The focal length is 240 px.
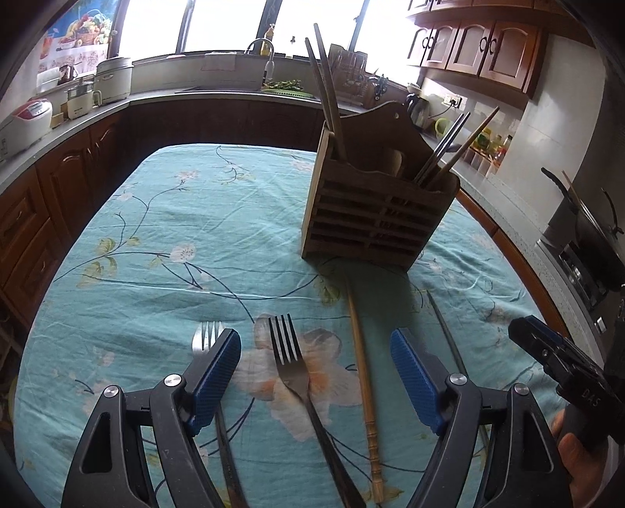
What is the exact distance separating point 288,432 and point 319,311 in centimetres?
10.3

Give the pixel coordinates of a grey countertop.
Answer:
[83,124]

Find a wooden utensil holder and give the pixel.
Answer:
[374, 211]

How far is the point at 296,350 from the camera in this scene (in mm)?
173

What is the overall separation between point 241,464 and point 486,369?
0.748ft

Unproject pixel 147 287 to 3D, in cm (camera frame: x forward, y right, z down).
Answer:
(18.1, -14.2, 2.3)

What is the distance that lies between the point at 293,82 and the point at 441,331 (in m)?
1.571

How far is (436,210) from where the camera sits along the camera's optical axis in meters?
0.219

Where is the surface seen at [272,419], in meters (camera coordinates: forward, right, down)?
(0.133, -0.025, 0.101)

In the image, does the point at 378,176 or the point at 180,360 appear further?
the point at 378,176

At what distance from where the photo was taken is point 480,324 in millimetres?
224

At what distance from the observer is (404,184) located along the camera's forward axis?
0.205 meters

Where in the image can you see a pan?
(586, 234)

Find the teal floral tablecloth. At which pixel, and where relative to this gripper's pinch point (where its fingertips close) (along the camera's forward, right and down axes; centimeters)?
[156, 242], offset (8.8, -15.8, -5.3)

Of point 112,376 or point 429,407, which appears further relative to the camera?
point 112,376

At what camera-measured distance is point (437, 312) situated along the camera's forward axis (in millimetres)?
226

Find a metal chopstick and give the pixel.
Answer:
(445, 332)

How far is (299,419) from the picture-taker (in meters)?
0.136

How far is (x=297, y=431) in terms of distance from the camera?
130 millimetres

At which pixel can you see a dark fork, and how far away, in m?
[291, 363], 0.165 m

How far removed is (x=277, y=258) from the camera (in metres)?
0.240

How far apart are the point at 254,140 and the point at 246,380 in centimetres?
116.3

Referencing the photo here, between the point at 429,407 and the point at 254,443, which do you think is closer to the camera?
the point at 429,407
